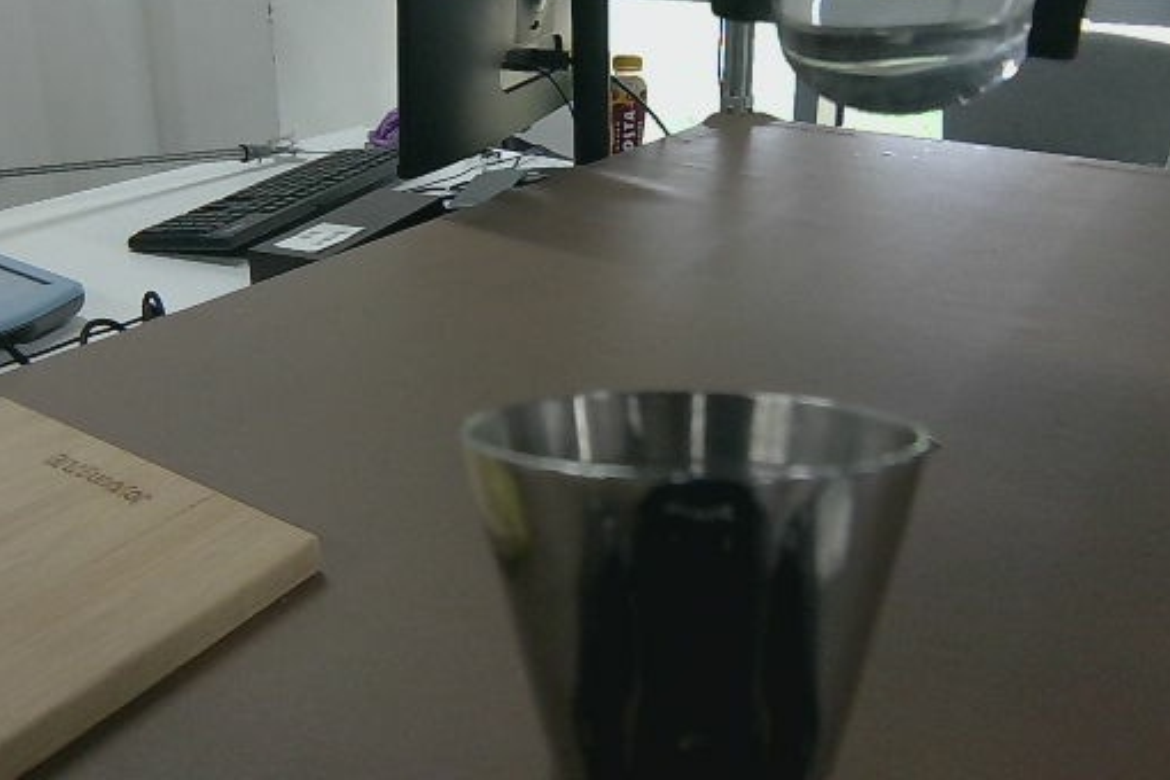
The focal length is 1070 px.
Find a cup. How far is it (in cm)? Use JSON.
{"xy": [698, 544], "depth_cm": 10.3}
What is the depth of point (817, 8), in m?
0.157
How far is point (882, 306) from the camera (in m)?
0.757
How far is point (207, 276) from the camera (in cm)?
109.0
